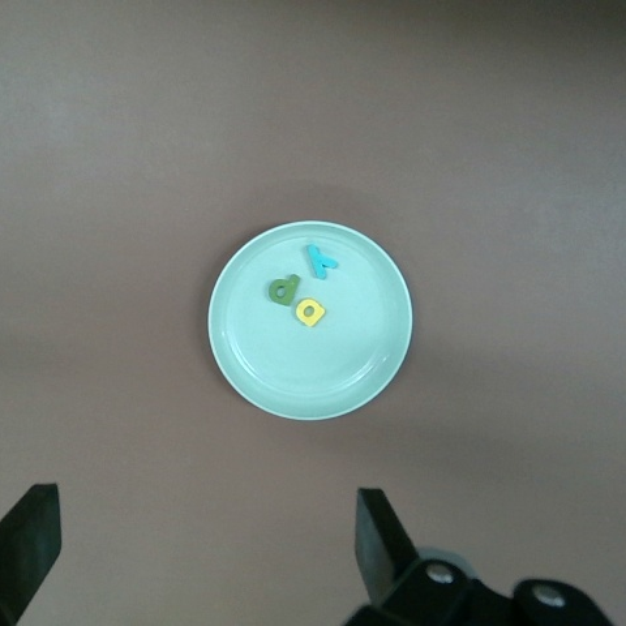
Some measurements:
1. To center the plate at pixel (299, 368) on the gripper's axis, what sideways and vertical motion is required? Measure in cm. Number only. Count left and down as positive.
(-7.0, 3.8)
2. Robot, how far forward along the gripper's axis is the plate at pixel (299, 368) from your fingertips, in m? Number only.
0.360
